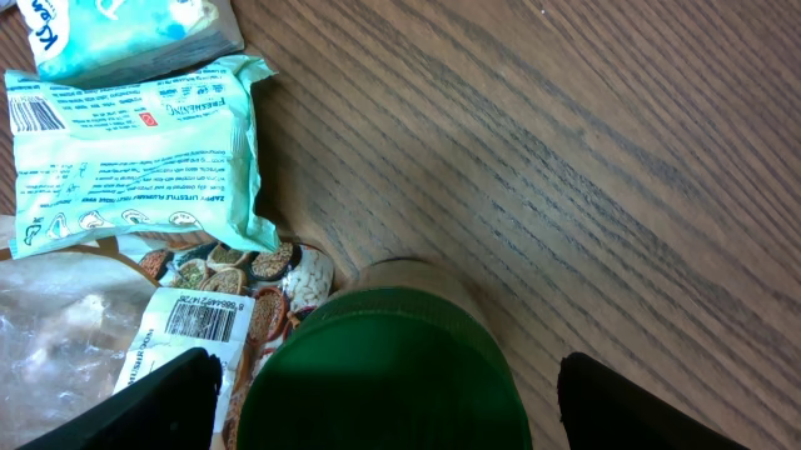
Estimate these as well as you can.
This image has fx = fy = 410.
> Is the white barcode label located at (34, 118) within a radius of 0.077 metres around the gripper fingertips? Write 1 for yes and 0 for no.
0
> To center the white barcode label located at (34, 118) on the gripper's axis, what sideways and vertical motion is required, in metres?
0.145 to the left and 0.043 up
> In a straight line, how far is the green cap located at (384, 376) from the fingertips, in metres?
0.006
